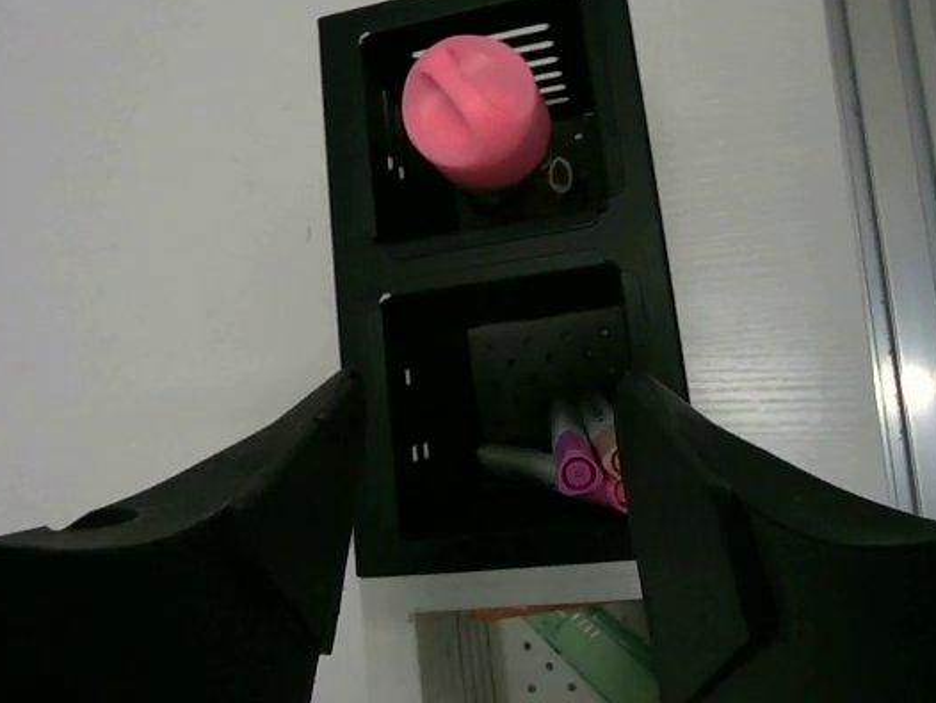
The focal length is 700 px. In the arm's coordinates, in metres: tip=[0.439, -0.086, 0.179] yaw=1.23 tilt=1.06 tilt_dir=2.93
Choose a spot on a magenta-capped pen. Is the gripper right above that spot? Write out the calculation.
Magenta-capped pen: pixel (580, 472)
Spot straight below the gripper: (576, 401)
Gap right in the image ≈ 0.012 m
Gap up in the image ≈ -0.022 m
Image right, in the arm's axes = (cos(yaw), sin(yaw)) = (cos(1.23), sin(1.23)) = (0.334, 0.942)
Image up, in the arm's axes = (-sin(yaw), cos(yaw)) = (-0.942, 0.334)
Move = gap right × image right + gap up × image up = 0.012 × (0.334, 0.942) + (-0.022) × (-0.942, 0.334) = (0.025, 0.004) m
Target = tip + move = (0.439, -0.086) + (0.025, 0.004) = (0.464, -0.082) m
Distance to move = √(0.025² + 0.004²) = 0.025 m
Lined up (within 0.02 m)? 0.025 ≥ 0.02, so no
